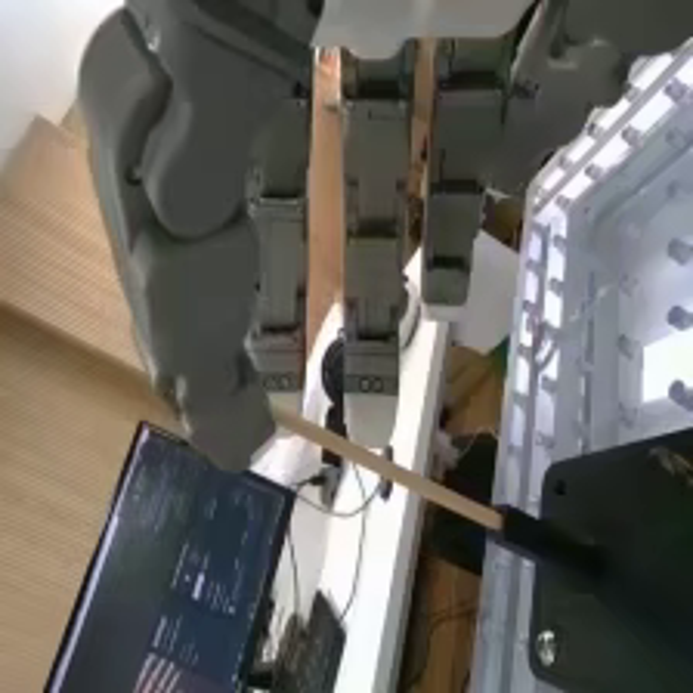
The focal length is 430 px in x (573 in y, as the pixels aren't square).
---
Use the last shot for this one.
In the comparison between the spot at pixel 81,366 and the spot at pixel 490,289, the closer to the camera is the spot at pixel 490,289.
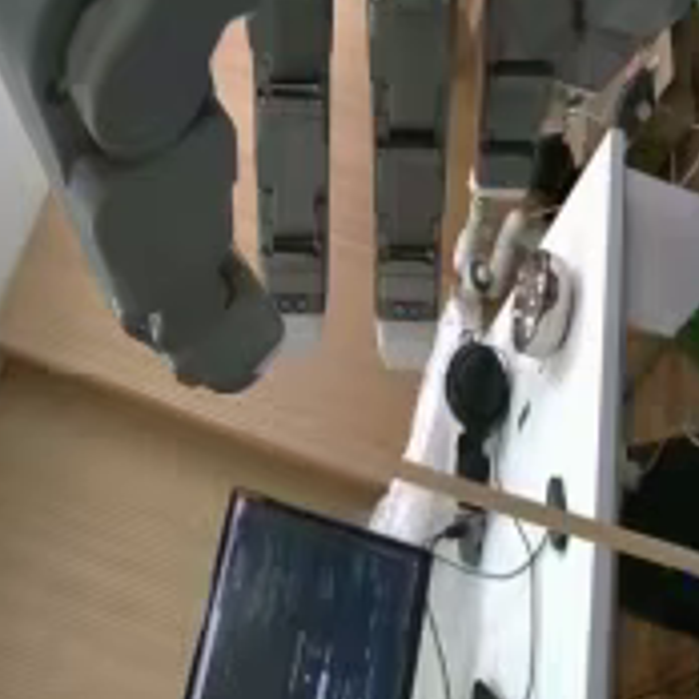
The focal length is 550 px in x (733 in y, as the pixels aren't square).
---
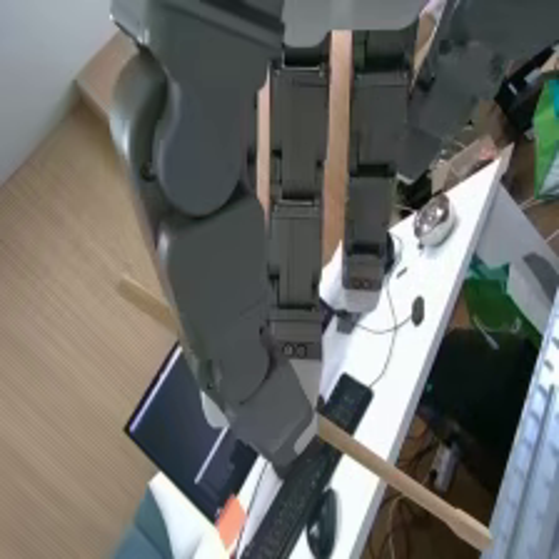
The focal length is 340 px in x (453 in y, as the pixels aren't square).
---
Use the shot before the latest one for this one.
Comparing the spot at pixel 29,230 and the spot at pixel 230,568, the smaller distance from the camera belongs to the spot at pixel 230,568.
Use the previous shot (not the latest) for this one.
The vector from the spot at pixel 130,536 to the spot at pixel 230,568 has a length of 1.9 m.
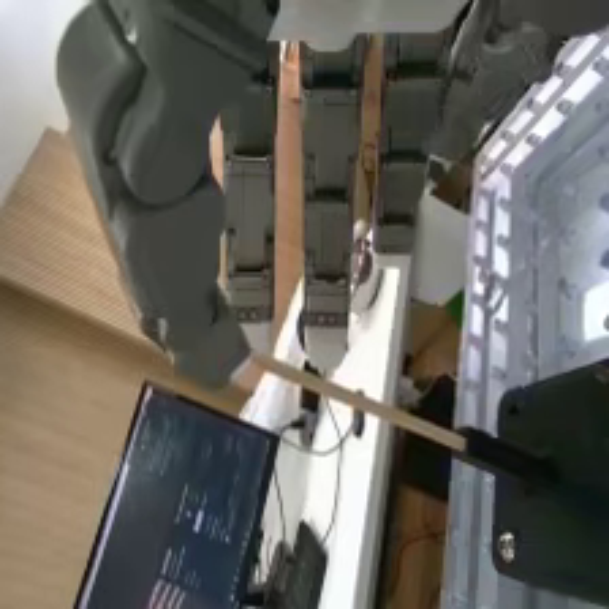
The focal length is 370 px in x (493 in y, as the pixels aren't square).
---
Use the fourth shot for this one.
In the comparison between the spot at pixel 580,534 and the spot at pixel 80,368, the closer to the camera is the spot at pixel 580,534.
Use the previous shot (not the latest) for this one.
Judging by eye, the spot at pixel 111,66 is 2.5 m from the camera.
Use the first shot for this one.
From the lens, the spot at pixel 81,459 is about 2.3 m away.
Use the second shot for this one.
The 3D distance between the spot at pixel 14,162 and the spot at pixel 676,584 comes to 2.7 m.
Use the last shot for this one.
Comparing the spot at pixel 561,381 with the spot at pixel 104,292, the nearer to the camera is the spot at pixel 561,381.
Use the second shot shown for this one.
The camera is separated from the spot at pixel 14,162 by 2.4 m.
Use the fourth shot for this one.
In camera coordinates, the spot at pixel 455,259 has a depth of 0.7 m.
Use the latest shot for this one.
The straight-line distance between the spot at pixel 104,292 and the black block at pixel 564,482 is 2.6 m.
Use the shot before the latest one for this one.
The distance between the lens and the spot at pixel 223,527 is 0.9 m.
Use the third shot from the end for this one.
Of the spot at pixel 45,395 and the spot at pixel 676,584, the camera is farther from the spot at pixel 45,395.
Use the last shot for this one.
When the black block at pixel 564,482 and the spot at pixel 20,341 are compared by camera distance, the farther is the spot at pixel 20,341.
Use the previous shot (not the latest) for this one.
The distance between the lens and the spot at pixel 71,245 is 2.4 m.
